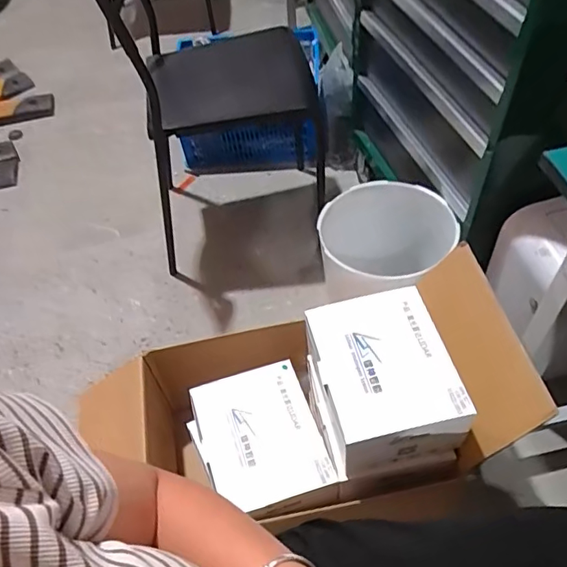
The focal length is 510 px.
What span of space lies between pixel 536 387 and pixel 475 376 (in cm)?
9.2

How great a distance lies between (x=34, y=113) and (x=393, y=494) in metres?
2.108

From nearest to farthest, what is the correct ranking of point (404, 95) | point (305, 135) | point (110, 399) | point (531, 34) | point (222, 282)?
point (531, 34), point (110, 399), point (404, 95), point (222, 282), point (305, 135)

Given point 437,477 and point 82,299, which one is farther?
point 82,299

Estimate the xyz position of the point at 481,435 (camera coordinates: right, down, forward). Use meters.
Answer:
(0.314, 0.242, 0.789)

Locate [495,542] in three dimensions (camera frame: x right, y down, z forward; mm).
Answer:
(241, 295, 549)

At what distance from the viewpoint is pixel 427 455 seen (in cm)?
83.1

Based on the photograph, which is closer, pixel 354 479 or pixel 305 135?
pixel 354 479

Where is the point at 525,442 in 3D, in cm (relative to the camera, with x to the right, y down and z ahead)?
(53.3, 35.3, 109.6)

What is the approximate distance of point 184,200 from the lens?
174.9cm

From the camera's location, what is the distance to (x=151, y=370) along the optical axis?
108.9 cm

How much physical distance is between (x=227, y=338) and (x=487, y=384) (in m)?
0.517

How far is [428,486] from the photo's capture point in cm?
82.7

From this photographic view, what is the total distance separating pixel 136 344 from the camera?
142.5 centimetres

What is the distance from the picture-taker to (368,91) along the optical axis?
4.663ft

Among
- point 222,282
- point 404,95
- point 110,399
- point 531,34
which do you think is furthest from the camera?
point 222,282

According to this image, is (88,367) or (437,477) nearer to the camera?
(437,477)

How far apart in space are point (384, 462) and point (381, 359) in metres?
0.175

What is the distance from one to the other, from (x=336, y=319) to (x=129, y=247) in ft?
3.037

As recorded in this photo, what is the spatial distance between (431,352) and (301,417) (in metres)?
0.264

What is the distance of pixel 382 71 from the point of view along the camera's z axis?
134.7 cm

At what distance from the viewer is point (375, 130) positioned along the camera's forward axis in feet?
4.931

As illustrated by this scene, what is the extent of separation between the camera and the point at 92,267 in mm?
1572
